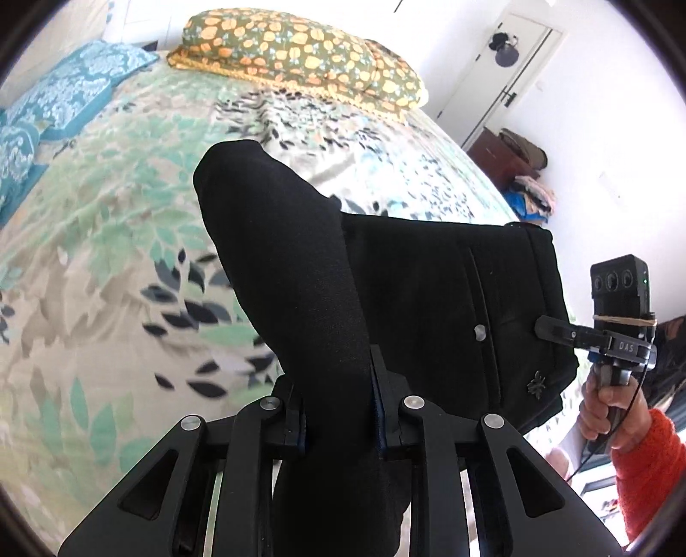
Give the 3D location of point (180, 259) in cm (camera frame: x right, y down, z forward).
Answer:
(-20.0, -3.0, 29.0)

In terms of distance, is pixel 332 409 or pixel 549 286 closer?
pixel 332 409

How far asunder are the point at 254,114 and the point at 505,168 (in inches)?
70.64

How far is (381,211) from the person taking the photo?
1.574 ft

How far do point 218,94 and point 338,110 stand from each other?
0.39 metres

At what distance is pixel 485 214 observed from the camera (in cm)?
68.4

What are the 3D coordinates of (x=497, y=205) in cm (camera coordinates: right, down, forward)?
(56.0, -27.7, 78.7)

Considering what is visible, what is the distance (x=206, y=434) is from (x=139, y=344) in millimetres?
227

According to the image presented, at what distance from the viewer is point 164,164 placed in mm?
350

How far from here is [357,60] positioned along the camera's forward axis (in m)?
0.66

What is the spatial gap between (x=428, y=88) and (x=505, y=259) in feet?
10.27

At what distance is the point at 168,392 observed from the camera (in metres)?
0.20

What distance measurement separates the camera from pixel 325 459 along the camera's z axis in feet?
0.25

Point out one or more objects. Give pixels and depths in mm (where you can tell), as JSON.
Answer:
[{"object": "button", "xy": [479, 332], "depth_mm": 197}, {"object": "black pants", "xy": [326, 291]}, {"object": "door", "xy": [480, 84], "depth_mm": 1977}, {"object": "orange-flowered pillow", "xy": [299, 55]}, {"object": "leaf-print bedspread", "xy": [107, 240]}]

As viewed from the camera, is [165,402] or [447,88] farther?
[447,88]

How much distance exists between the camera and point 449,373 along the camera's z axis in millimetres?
193

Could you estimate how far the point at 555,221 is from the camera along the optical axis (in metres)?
1.56
